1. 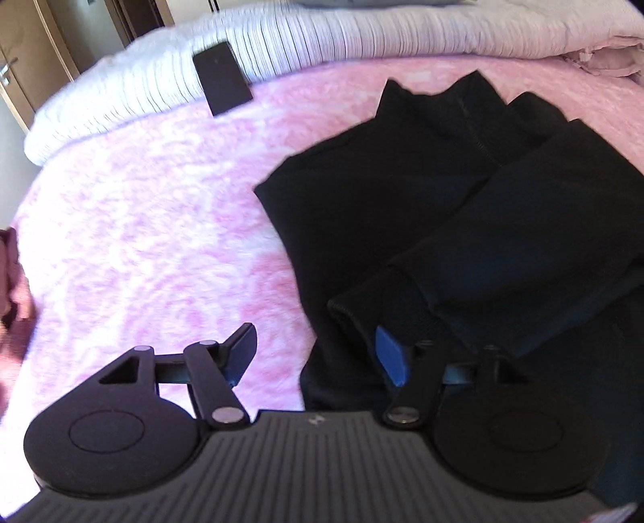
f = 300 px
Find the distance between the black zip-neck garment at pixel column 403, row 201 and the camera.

25.0 cm

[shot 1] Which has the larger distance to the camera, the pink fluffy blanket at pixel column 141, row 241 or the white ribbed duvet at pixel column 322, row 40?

the white ribbed duvet

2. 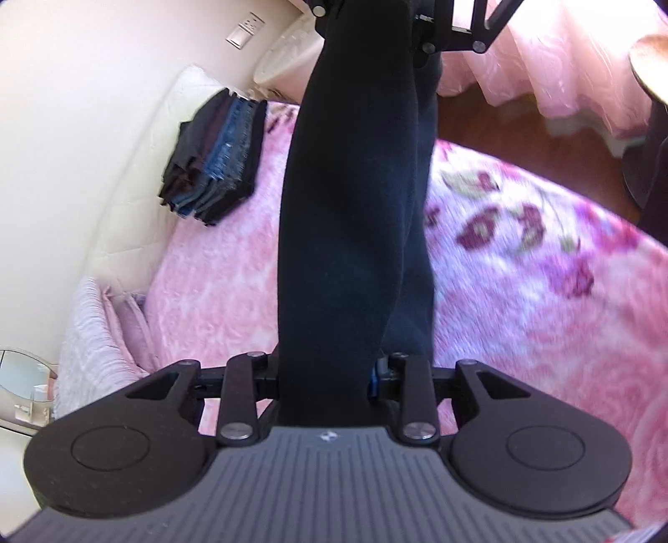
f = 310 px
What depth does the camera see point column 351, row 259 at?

10.6 cm

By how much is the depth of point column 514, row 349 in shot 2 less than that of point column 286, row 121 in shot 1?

12.7 cm

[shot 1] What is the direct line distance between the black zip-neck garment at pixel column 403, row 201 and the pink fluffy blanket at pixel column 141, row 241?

27.0 cm

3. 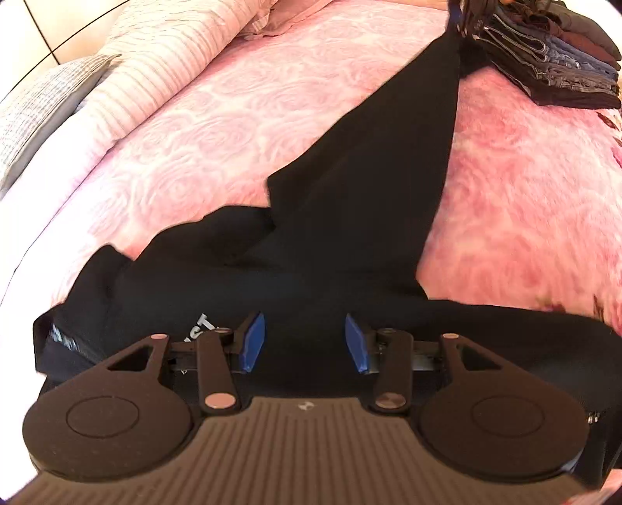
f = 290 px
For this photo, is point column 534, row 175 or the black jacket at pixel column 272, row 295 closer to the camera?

the black jacket at pixel column 272, row 295

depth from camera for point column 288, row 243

21.8 cm

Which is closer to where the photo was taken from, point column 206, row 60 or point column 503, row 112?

point column 503, row 112

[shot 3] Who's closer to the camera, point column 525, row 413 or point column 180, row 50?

point column 525, row 413

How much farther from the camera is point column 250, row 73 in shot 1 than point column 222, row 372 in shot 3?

37.9 cm

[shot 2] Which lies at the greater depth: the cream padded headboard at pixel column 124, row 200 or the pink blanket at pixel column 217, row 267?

the cream padded headboard

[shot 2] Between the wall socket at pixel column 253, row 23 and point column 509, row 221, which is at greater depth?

the wall socket at pixel column 253, row 23

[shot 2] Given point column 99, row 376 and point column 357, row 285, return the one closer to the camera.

point column 357, row 285

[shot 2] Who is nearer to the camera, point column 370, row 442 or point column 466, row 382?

point column 370, row 442

